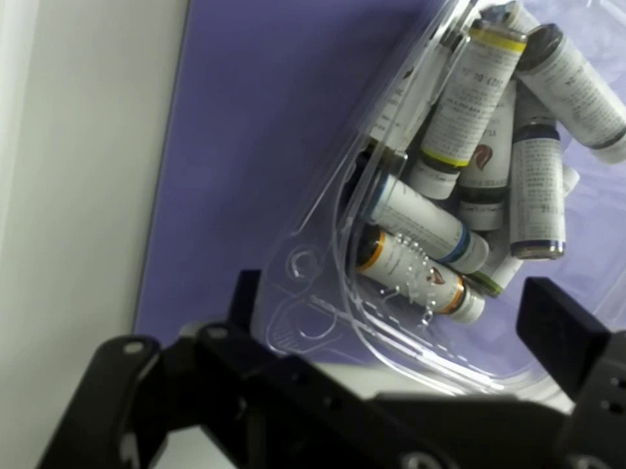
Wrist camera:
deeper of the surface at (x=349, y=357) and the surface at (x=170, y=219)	the surface at (x=349, y=357)
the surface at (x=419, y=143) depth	22.9 centimeters
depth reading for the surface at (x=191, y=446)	25.3 centimeters
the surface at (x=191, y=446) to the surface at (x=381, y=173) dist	17.4 centimeters
